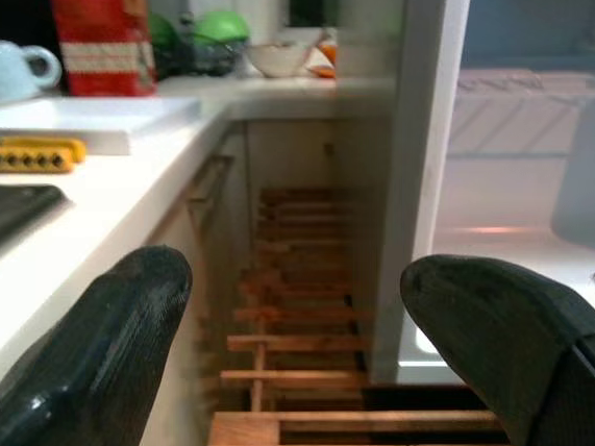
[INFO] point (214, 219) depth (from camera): 64 cm.
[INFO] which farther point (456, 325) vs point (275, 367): Point (275, 367).
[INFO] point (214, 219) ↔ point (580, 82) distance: 48 cm.
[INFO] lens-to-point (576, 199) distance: 50 cm.
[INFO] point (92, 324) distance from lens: 6 cm.
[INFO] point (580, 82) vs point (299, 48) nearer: Point (580, 82).
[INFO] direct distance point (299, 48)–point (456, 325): 94 cm.
